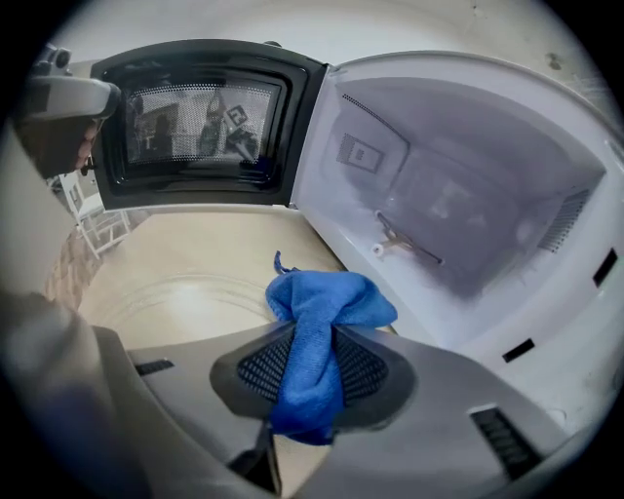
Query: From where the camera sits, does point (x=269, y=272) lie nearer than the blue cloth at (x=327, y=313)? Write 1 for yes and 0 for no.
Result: 0
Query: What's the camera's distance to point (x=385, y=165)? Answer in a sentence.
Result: It's 12.2 inches away.
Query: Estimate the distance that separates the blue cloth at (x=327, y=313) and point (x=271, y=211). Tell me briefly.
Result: Estimated: 8.6 inches.
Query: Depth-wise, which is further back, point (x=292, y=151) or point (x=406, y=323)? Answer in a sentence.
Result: Point (x=292, y=151) lies farther out.
